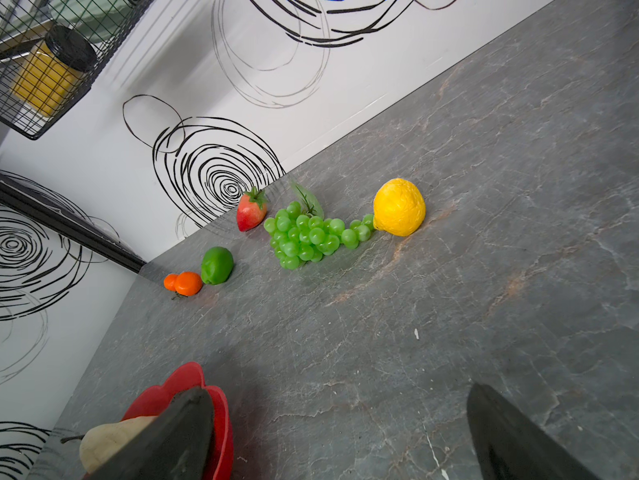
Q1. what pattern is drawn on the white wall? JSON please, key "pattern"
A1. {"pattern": "black and grey concentric scribbled circles"}

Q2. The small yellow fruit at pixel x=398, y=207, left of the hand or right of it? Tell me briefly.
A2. That's right.

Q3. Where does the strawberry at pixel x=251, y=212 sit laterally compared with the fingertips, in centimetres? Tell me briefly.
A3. 15.1cm left, roughly.

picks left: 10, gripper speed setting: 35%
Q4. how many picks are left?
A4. There are 10 picks left.

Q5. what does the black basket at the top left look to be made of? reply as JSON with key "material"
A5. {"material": "metal wire"}

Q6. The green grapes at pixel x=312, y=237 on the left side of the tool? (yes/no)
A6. yes

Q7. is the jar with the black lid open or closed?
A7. closed, lid on

